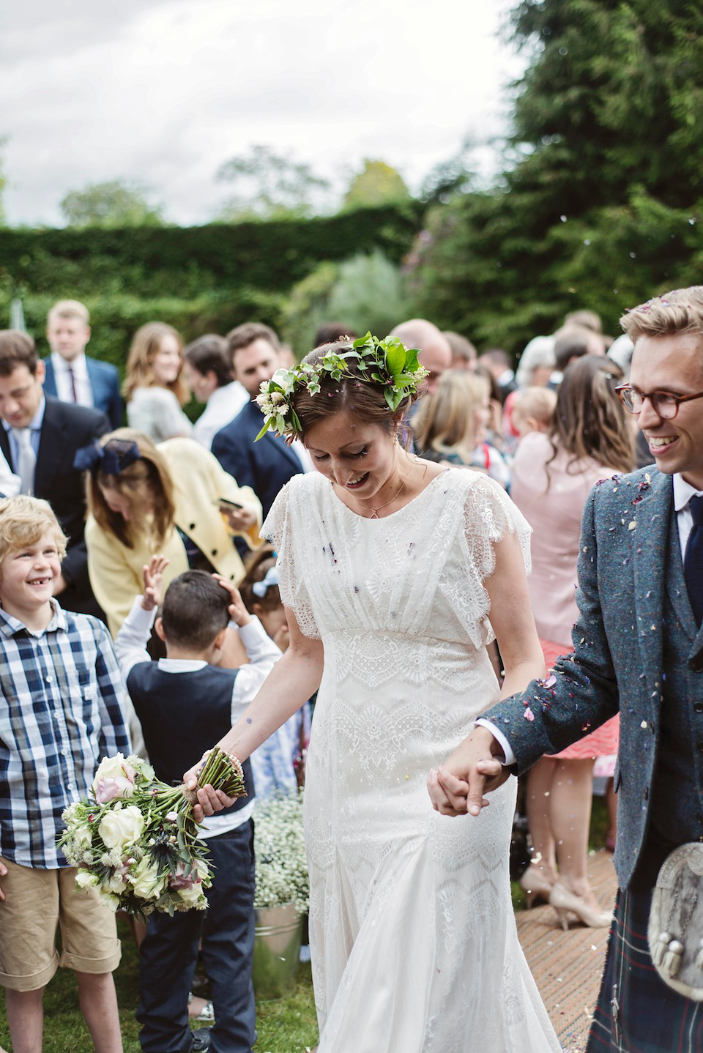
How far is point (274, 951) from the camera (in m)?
4.19
